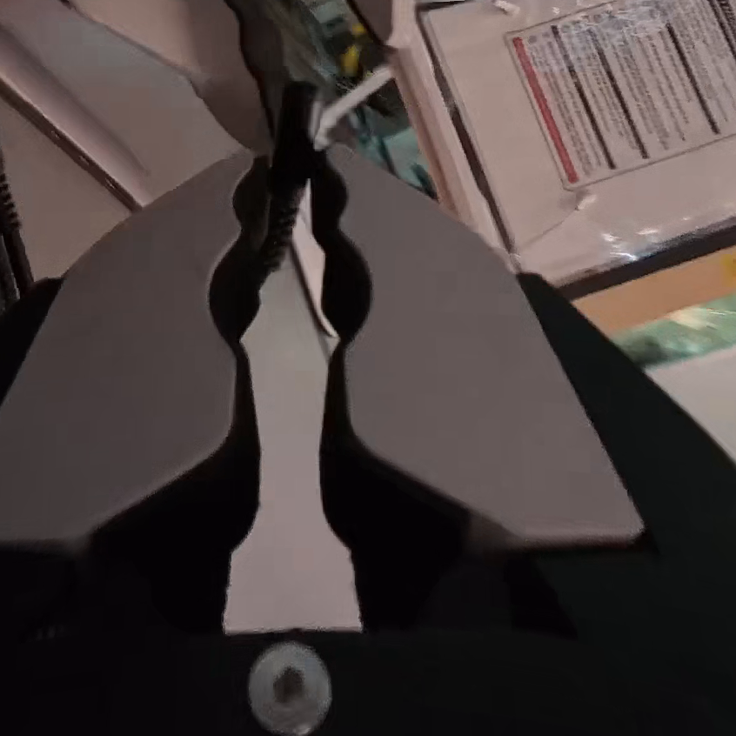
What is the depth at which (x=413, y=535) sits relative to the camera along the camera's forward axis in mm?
75

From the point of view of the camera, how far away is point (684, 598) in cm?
6.9

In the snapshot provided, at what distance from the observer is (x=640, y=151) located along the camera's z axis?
51.4 centimetres

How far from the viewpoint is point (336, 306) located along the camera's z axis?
0.11 m

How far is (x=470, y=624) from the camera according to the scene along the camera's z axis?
65mm

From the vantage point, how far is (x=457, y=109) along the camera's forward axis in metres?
0.49
